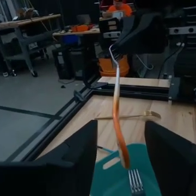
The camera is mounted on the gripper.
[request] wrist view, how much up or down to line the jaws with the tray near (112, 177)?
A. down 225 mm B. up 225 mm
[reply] A.
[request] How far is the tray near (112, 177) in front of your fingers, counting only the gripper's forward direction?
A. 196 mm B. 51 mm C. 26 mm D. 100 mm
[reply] A.
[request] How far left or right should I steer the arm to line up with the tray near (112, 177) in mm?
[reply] left 1 mm
